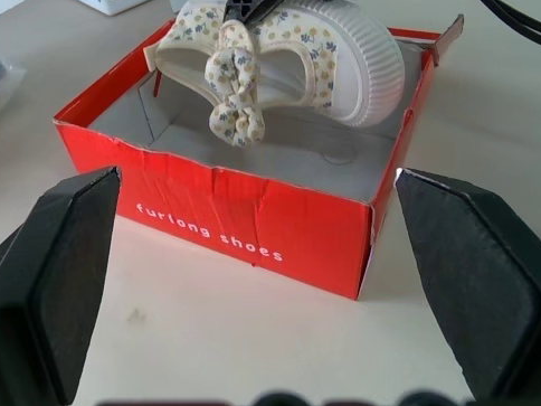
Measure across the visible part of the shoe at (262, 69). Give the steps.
Physical size ≈ 16.4 cm
Opposite edges: (148, 62), (403, 78)
Size in the image = √((403 - 148)² + (78 - 62)²) = 256 px
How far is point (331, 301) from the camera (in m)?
0.236
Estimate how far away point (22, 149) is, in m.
0.369
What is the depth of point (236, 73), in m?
0.262
